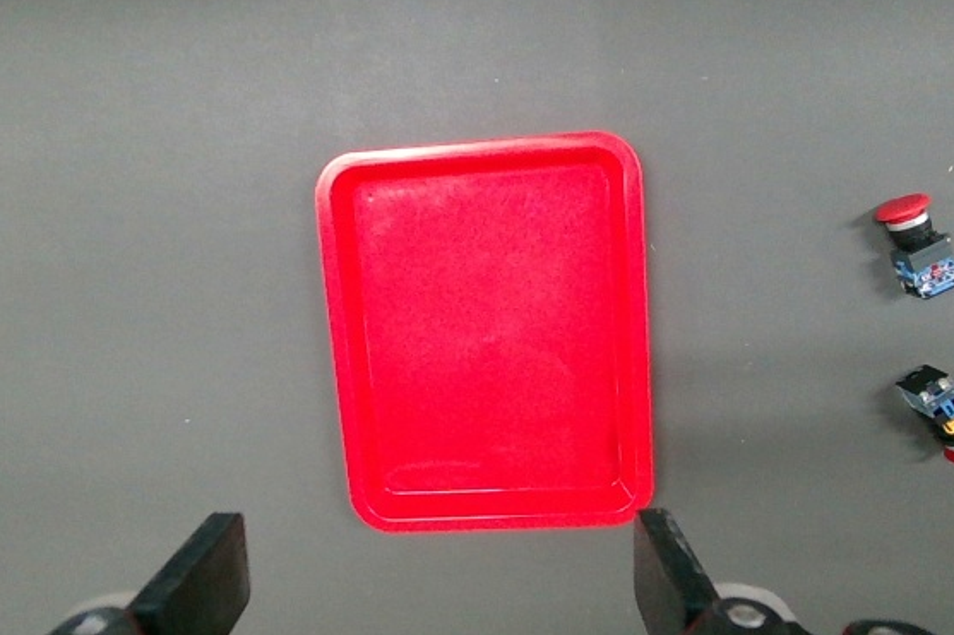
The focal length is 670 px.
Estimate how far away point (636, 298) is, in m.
0.544
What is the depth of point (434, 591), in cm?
61.6
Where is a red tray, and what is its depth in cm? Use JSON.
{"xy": [485, 278], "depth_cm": 56.8}
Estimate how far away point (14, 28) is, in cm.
56.8
